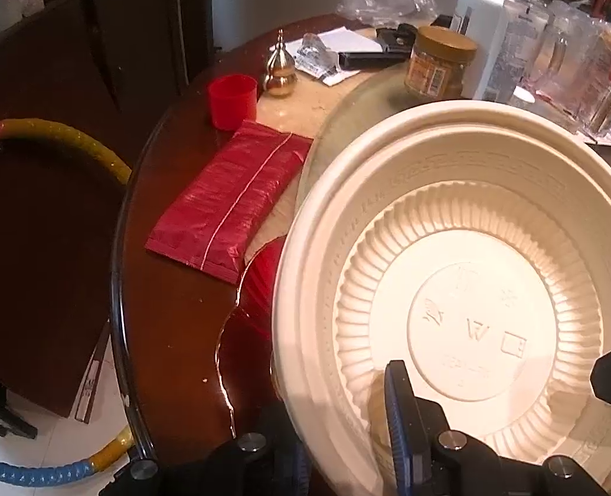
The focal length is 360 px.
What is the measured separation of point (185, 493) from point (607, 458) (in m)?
0.142

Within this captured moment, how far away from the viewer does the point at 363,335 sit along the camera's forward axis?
0.400 ft

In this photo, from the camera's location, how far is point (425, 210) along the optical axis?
0.437 feet

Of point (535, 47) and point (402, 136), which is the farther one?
point (535, 47)

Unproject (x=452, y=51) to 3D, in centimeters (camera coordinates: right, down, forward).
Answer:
(14.8, -21.4, 32.4)

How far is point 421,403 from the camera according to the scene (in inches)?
3.47

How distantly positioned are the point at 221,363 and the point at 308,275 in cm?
8.8

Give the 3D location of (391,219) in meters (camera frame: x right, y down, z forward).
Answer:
(0.031, -0.011, 0.128)

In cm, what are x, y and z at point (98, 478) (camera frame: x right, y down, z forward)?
(-60.2, 61.1, 73.8)

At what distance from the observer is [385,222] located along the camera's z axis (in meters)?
0.127

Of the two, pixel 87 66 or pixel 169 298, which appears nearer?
pixel 169 298

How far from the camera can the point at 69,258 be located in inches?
34.91

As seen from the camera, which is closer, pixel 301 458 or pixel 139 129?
pixel 301 458

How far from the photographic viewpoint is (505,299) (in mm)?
132

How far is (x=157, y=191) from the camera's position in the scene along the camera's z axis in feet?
1.062

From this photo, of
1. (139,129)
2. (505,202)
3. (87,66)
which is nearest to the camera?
(505,202)

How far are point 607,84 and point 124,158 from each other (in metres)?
1.305

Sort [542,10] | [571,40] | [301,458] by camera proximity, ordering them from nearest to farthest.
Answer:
1. [301,458]
2. [542,10]
3. [571,40]

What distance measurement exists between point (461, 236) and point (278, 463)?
0.111 metres

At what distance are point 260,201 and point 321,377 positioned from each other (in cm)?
23.0

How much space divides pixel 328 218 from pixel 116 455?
3.321 feet

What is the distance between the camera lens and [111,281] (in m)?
0.272

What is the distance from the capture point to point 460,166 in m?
0.124
